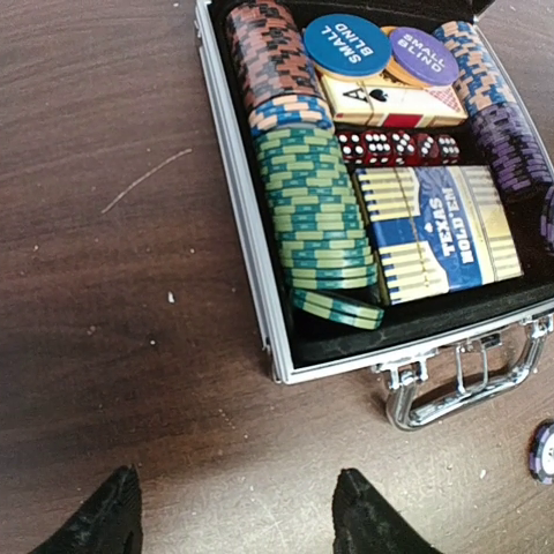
Taking x to grow rightward, would the offset dx = x_object - x_centre for the handle seen at column 409, row 418 be negative or positive?
=> Positive
If I nudge the handle seen at column 409, row 418 horizontally to decrease its separation from the gripper, does it move left or right?
=> Left
